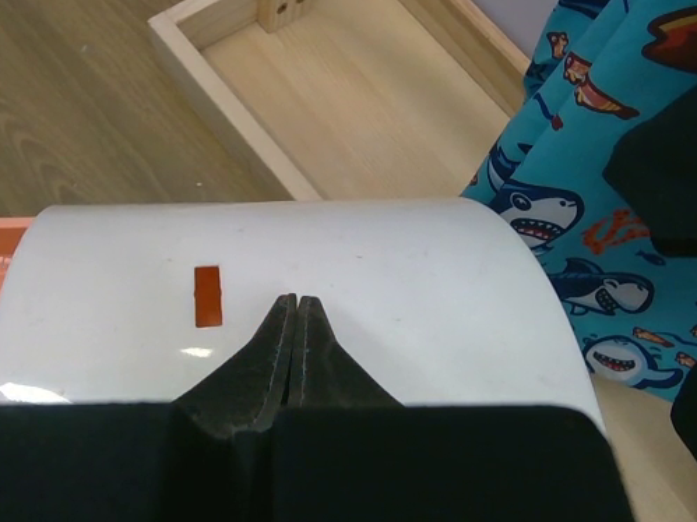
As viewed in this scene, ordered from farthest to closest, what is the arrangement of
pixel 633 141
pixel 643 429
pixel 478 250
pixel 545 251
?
pixel 643 429 → pixel 545 251 → pixel 478 250 → pixel 633 141

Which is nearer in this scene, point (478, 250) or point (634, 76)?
point (634, 76)

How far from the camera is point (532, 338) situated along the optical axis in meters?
0.163

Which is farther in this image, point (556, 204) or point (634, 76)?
point (556, 204)

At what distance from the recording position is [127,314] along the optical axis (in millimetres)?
145

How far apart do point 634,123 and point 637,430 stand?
32.5 centimetres

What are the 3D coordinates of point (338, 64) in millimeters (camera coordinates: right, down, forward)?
(-9, -170, 467)

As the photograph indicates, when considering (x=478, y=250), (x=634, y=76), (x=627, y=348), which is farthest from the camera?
(x=627, y=348)

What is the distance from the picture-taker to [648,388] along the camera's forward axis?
35.6 centimetres

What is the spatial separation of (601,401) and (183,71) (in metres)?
0.397

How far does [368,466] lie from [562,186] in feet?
0.649

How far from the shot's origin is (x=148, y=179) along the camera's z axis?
41.0 centimetres

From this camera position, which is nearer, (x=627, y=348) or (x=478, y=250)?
(x=478, y=250)

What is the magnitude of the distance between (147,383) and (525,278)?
11.7 cm

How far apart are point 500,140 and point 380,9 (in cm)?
31.0

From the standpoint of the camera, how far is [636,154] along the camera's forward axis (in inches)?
5.14

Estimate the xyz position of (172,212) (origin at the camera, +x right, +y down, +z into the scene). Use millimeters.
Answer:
(-60, -17, 185)

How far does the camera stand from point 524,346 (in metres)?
0.161

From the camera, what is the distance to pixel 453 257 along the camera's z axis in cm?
17.9

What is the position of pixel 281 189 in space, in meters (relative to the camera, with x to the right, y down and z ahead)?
(-0.047, -0.051, 0.383)

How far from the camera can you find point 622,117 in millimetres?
173

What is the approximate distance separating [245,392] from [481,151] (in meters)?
0.422

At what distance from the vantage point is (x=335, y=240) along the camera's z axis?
18.0 cm
